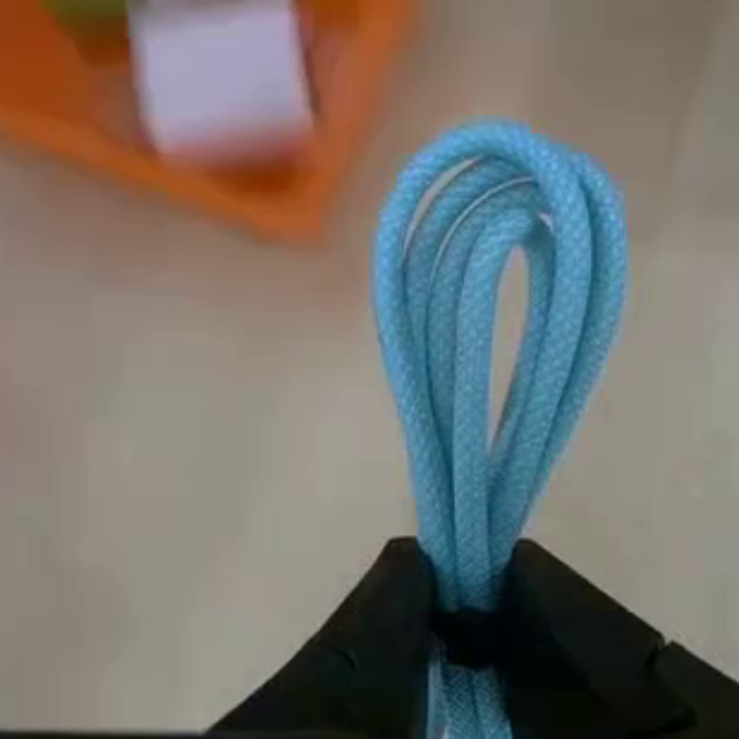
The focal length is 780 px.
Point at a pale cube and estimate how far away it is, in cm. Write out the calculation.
Location: (221, 70)
Opposite edges: (137, 83), (307, 83)
Size in the image = 307 - 137 = 170 px
True size ≈ 4.4 cm
Distance = focal length × true size / size in the image = 780 × 4.4 / 170 = 20.2 cm
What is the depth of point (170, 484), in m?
0.218
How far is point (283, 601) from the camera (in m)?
0.213
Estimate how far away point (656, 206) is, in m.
0.218
